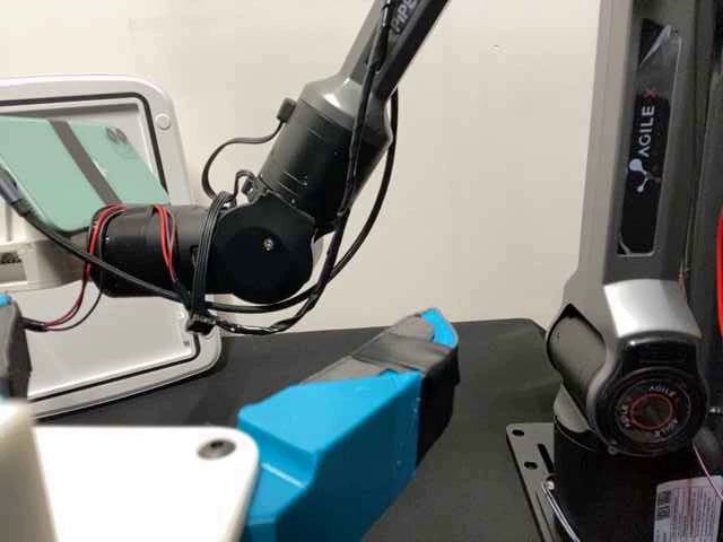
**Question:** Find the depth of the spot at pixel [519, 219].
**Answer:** 28.6 in

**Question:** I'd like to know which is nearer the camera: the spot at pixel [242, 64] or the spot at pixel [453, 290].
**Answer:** The spot at pixel [242, 64]

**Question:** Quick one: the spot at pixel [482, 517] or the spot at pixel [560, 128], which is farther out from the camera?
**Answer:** The spot at pixel [560, 128]

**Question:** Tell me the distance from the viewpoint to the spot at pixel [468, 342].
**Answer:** 26.9 in

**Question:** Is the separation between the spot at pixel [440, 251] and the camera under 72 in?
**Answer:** Yes

